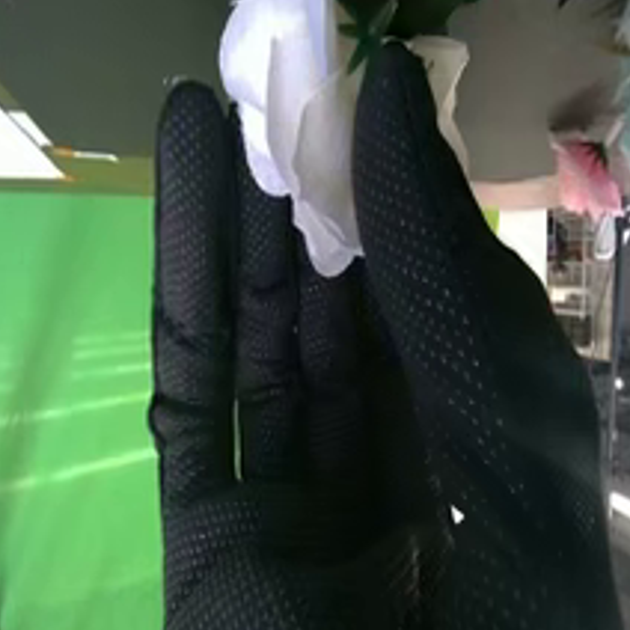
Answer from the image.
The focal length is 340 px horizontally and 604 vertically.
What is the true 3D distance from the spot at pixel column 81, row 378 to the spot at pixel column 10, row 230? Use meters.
0.304 meters.
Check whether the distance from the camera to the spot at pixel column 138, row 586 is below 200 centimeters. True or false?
True.
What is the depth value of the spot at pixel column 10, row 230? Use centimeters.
95.5 centimeters.
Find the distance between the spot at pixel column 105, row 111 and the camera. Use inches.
6.8 inches.
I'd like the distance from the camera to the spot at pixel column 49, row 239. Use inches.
38.8 inches.
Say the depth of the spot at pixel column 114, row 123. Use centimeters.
18.5 centimeters.
